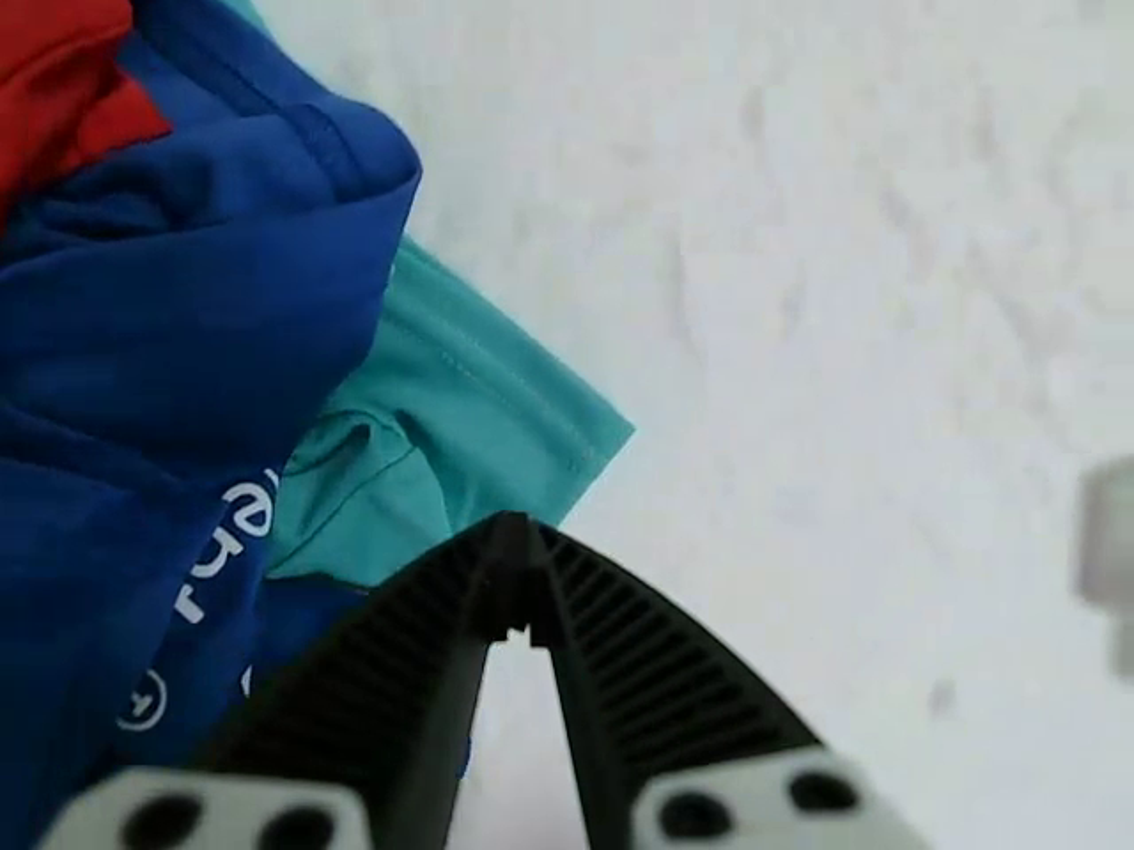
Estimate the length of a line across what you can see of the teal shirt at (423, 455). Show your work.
Actual size ≈ 7.3 cm
Opposite edges: (330, 573), (522, 332)
Size in pixels = √((522 - 330)² + (573 - 332)²) = 308 px
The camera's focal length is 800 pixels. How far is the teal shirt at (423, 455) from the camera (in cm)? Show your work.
Depth = focal length · actual size / size in pixels = 800 · 7.3 / 308 = 19.0 cm
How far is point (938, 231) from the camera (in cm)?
18.0
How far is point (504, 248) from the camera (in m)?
0.192
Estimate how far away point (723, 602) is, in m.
0.192
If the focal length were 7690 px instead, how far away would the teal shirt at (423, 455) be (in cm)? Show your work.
Depth = focal length · actual size / size in pixels = 7690 · 7.3 / 308 = 182.3 cm
